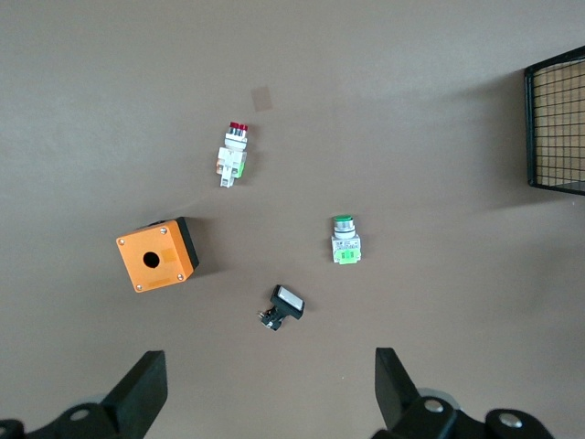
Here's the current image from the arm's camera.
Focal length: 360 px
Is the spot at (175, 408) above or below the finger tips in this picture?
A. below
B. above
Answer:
A
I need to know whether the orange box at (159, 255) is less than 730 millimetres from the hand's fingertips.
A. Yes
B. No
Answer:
A
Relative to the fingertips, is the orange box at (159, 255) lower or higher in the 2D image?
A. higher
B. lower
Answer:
A
